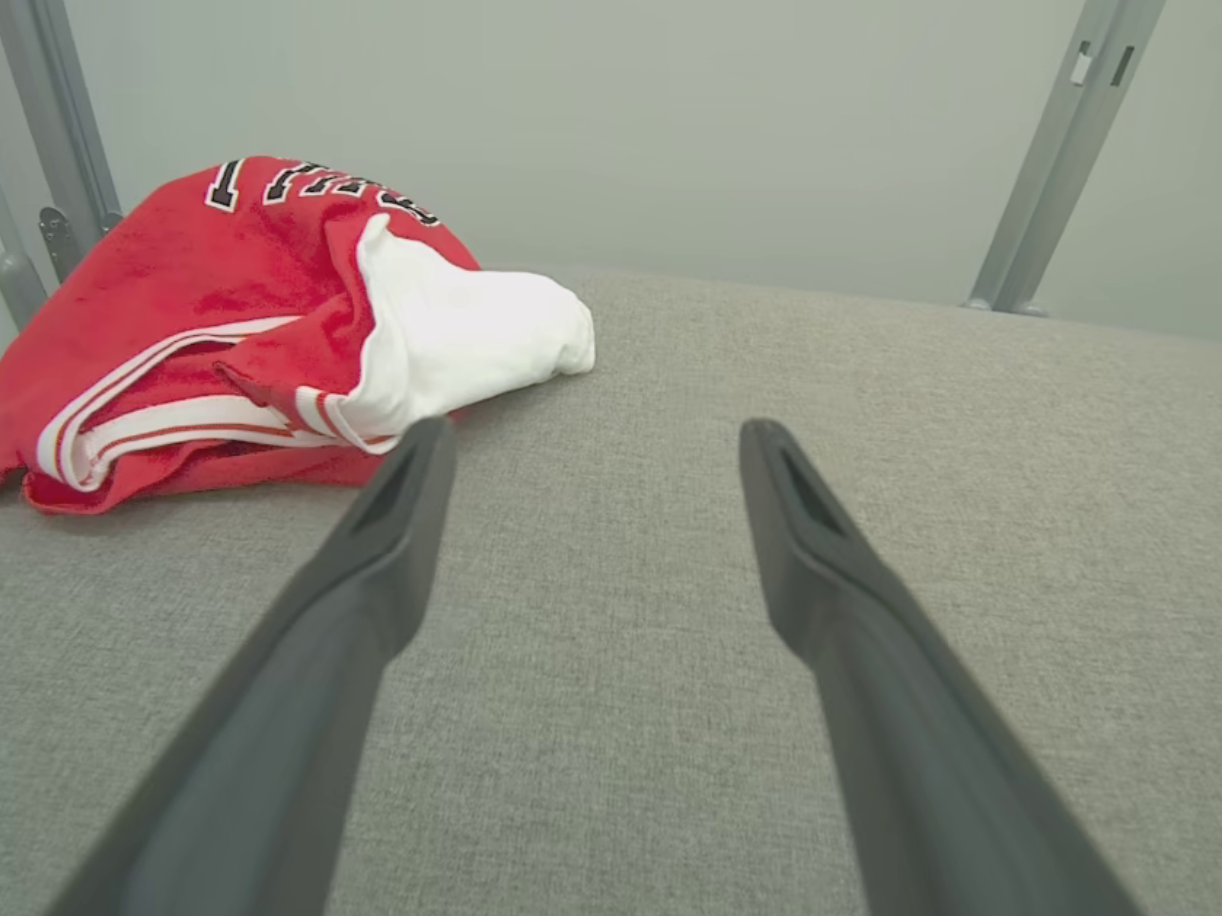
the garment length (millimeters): 249
